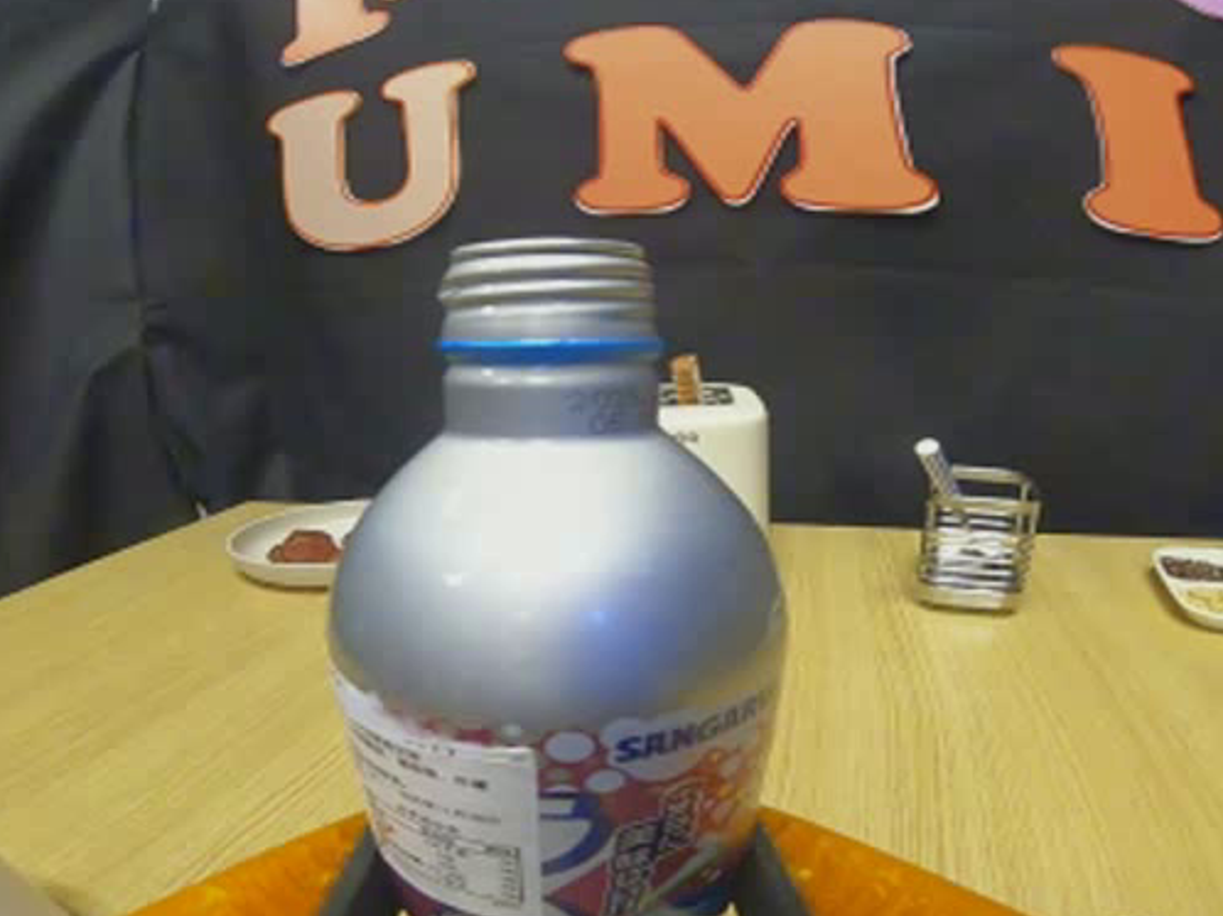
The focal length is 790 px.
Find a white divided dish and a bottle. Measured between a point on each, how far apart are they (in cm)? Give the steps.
White divided dish: pixel (264, 570), depth ≈ 66.0 cm
Bottle: pixel (558, 583), depth ≈ 9.4 cm
Offset in the image plane ≈ 24.8 cm
Depth offset = 66.0 - 9.4 = 56.6 cm
Total distance = √(offset in the image plane² + depth offset²) = √(24.8² + 56.6²) = 61.8 cm
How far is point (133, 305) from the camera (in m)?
1.030
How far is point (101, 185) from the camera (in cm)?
95.6
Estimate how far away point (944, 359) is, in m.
0.711
